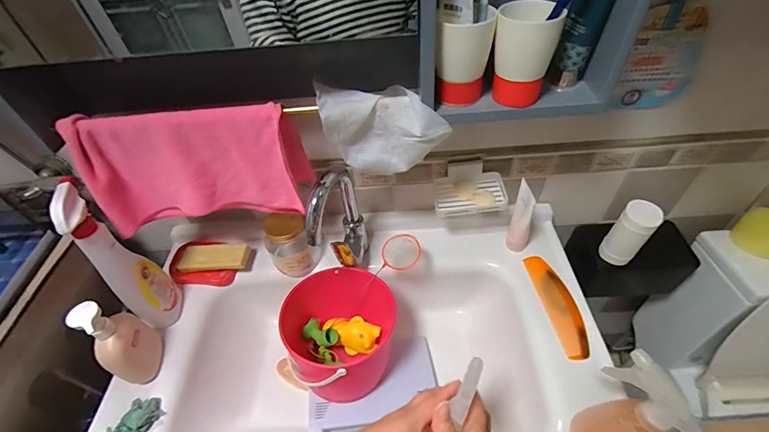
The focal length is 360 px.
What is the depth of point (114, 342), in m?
0.53
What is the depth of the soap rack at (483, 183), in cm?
66.7
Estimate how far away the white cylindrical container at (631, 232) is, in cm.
69.3
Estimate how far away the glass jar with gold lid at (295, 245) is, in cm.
70.6
